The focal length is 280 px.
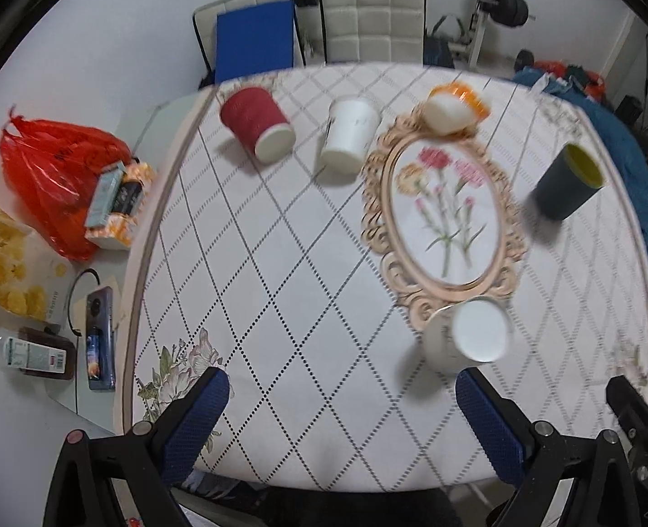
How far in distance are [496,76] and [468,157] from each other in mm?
2086

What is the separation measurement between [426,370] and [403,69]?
538 millimetres

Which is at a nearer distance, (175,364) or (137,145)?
(175,364)

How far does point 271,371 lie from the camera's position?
0.910ft

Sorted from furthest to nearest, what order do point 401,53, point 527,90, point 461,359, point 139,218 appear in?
point 401,53 > point 527,90 > point 139,218 > point 461,359

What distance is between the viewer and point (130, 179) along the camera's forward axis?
0.353 m

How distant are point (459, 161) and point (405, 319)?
24.2 cm

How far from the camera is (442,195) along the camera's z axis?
32.8cm

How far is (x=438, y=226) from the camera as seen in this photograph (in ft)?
1.026

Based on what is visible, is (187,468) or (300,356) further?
(300,356)

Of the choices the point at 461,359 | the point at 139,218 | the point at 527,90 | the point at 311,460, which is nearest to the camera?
the point at 461,359

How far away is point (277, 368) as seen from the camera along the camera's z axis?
27.8 centimetres

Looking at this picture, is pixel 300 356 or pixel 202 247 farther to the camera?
pixel 202 247

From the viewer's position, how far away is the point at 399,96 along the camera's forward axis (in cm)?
40.9

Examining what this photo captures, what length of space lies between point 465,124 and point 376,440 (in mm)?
425

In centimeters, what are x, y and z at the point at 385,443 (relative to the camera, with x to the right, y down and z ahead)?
(6.1, 18.2, 23.5)

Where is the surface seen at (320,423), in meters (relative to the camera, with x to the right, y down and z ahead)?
(-0.006, 0.163, 0.252)

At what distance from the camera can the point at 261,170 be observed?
37.7cm

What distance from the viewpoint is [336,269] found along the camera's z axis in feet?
1.016

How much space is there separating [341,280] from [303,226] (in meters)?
0.084

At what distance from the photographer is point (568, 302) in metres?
0.254

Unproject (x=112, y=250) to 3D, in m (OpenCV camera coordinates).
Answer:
(-0.364, -0.032, 0.378)

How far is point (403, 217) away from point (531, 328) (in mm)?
207
